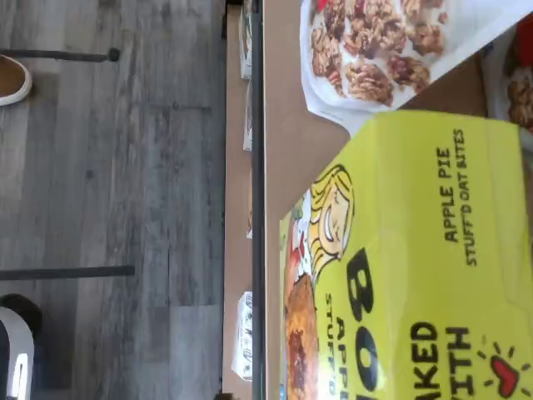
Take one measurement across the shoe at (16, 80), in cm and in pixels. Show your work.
Physical size ≈ 8.3 cm
Edge pixels: (16, 61), (16, 102)
Apparent size = 102 − 61 = 41 px
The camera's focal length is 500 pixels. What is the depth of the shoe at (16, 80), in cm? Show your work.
Distance = focal length × physical size / apparent size = 500 × 8.3 / 41 = 101.2 cm
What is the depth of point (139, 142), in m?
1.063
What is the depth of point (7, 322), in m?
0.647
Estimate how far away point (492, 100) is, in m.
0.324
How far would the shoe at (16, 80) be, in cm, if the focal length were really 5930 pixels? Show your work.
Distance = focal length × physical size / apparent size = 5930 × 8.3 / 41 = 1200.5 cm
